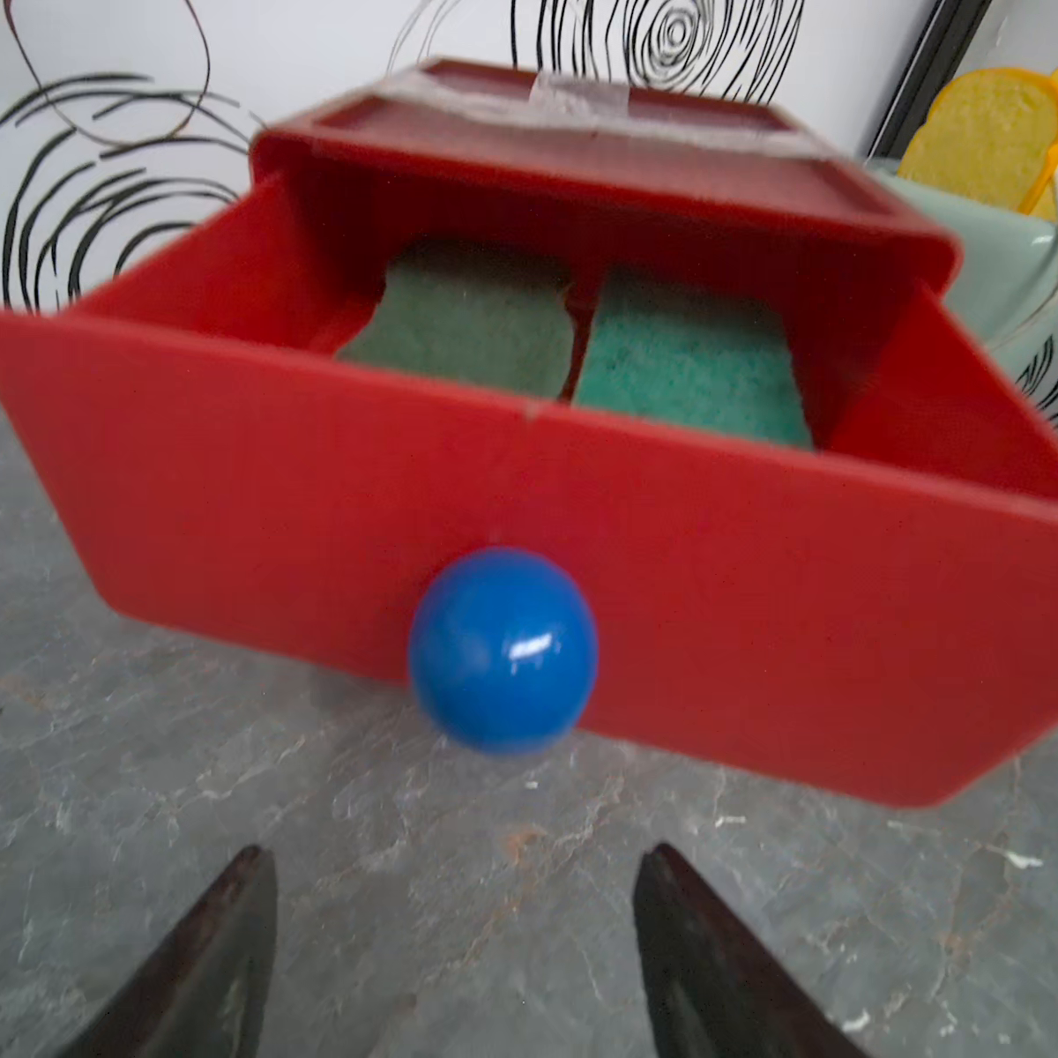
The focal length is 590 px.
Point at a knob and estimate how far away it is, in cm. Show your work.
Pixel: (503, 651)
Edges: (411, 630), (597, 673)
Size in pixels = sqrt((597 - 411)**2 + (673 - 630)**2) = 191 px
Real size ~ 3.0 cm
Depth = focal length * real size / size in pixels = 590 * 3.0 / 191 = 9.3 cm
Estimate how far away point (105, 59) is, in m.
0.418
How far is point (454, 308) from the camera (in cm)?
19.8
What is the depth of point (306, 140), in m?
0.163
